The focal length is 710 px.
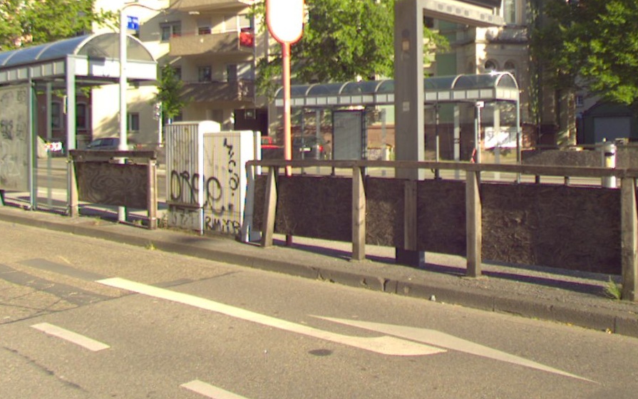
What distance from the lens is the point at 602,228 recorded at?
223 inches

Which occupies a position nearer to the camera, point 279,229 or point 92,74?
point 279,229

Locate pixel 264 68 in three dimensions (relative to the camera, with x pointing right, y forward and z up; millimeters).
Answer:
(-2629, 34300, 6203)

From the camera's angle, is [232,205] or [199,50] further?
[199,50]

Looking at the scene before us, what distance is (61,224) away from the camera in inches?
435

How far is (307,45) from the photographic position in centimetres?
3316

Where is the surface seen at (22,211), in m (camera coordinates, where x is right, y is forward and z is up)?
(-5.25, 13.06, -0.18)

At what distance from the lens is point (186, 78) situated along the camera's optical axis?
4385cm

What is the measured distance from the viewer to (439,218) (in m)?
6.81

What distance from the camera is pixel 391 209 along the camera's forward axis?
7.18 metres

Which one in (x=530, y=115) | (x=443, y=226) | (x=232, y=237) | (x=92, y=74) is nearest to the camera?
(x=443, y=226)

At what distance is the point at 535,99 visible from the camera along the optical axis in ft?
129

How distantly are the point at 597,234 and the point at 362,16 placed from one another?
2565 cm

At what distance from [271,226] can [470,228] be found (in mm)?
2736

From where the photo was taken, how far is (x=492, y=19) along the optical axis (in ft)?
25.9

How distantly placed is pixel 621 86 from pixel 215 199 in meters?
25.1

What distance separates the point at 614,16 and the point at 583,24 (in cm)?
195

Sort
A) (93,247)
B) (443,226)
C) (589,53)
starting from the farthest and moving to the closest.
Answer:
(589,53) → (93,247) → (443,226)

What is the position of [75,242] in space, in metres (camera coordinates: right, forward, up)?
(-3.26, 9.89, -0.55)

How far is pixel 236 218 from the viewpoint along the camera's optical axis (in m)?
8.93

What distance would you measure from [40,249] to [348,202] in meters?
4.42

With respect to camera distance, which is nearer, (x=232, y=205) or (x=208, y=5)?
(x=232, y=205)

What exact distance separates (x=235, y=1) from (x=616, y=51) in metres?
21.1
